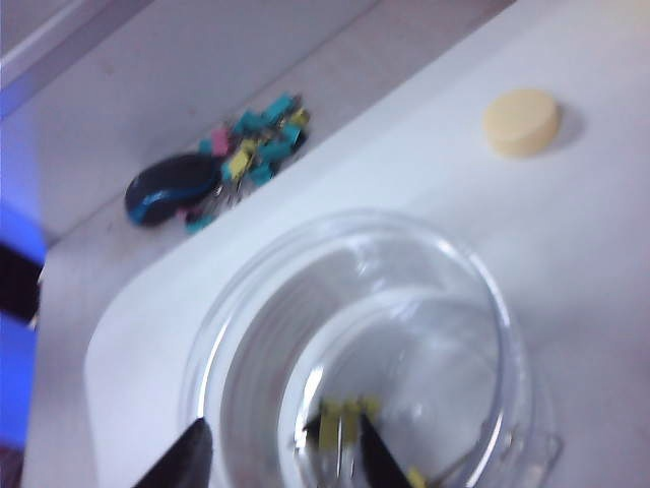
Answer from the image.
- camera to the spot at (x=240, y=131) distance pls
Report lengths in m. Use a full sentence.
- The depth of the spot at (x=240, y=131) is 0.439 metres.
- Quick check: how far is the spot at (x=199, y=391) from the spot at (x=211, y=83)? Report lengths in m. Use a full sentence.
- Measured in 3D, the distance from the spot at (x=199, y=391) to the spot at (x=211, y=83) is 0.341 metres.
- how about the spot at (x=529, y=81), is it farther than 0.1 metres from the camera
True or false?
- true
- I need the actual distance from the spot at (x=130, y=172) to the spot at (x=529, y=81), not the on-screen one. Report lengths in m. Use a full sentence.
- The 3D distance between the spot at (x=130, y=172) and the spot at (x=529, y=81) comes to 0.411 metres.
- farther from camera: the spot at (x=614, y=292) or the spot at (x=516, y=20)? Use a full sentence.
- Out of the spot at (x=614, y=292) and the spot at (x=516, y=20), the one further from the camera is the spot at (x=516, y=20).
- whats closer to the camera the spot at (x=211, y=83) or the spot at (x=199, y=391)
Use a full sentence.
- The nearer to the camera, of the spot at (x=211, y=83) and the spot at (x=199, y=391), is the spot at (x=199, y=391).
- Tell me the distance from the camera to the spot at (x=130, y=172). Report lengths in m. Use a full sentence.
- The spot at (x=130, y=172) appears at a camera distance of 0.499 metres.
